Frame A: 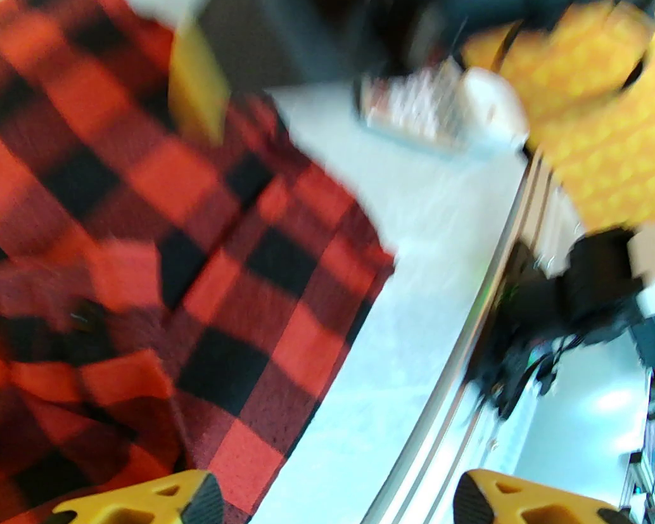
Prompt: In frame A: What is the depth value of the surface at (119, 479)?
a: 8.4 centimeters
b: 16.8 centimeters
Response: b

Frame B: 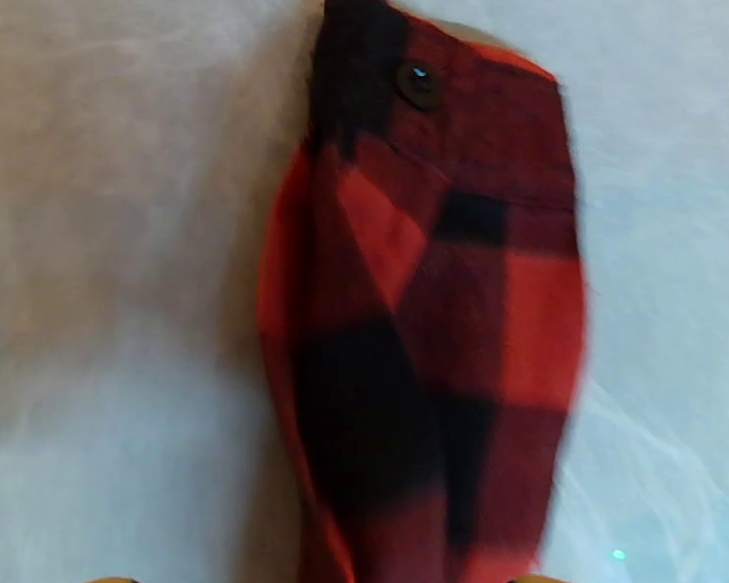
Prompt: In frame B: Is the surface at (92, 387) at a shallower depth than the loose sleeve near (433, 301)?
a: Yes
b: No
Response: a

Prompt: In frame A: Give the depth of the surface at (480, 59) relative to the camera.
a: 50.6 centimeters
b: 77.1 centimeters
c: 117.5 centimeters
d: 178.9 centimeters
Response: a

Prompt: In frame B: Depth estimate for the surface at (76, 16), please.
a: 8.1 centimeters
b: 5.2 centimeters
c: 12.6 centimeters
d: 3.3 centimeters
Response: c

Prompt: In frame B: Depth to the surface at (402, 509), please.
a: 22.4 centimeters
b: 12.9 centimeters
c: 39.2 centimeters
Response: b

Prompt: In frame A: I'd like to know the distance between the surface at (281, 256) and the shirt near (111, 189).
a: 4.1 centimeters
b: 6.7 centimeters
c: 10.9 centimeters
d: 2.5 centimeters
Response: c

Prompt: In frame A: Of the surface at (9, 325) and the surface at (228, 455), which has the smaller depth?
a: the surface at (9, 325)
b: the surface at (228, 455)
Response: a

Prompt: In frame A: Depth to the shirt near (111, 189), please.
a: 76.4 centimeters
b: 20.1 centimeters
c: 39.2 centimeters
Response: b

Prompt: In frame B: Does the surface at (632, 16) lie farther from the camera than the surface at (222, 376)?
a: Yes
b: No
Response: a

